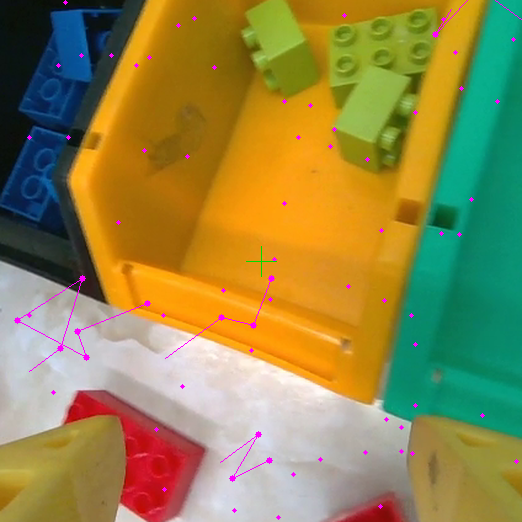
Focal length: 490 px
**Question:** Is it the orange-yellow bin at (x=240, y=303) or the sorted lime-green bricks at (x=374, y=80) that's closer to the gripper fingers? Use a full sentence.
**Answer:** Between the orange-yellow bin at (x=240, y=303) and the sorted lime-green bricks at (x=374, y=80), the closer to the fingers is the orange-yellow bin.

